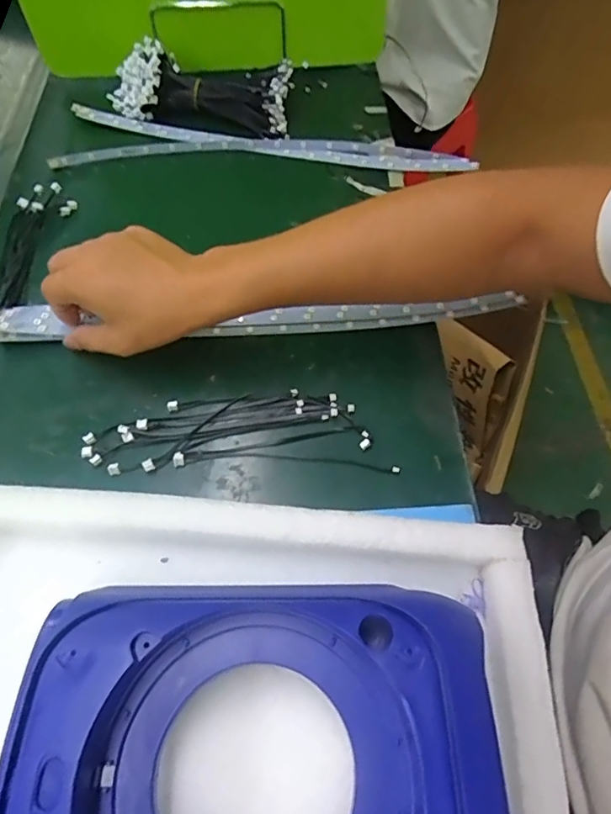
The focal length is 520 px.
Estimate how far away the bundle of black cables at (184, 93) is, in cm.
57.5
